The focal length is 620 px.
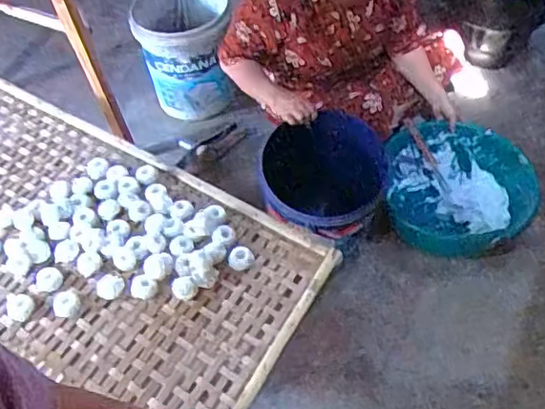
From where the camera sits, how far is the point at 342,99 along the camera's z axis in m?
1.640

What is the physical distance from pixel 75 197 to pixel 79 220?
0.206 ft

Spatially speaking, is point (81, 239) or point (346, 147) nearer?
point (81, 239)

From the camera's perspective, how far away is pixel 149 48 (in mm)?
1871

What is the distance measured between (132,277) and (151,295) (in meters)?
0.064

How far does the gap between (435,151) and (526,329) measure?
0.584 m

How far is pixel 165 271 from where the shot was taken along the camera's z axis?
1324mm

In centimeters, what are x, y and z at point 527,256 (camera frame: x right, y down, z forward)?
(70.6, 14.4, 171.4)

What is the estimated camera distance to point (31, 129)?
1.628 meters

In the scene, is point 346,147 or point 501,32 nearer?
point 346,147

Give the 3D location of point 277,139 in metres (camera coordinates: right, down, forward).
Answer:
(0.014, -0.195, 1.853)

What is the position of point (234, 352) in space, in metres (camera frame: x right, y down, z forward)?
(-0.076, 0.293, 1.235)

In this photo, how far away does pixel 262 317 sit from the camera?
1281 mm

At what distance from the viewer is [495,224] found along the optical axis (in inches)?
69.77

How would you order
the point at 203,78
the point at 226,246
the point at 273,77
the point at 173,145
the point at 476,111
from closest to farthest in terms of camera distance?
the point at 226,246, the point at 273,77, the point at 203,78, the point at 173,145, the point at 476,111

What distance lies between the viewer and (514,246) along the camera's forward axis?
174.0cm

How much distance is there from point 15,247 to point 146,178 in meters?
0.331

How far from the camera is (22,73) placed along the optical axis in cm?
226.6

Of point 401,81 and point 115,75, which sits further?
point 115,75

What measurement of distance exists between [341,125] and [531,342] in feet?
2.471

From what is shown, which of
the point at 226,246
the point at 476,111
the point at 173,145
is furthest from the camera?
the point at 476,111

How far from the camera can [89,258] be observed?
4.462 ft

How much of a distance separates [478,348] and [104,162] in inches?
41.59
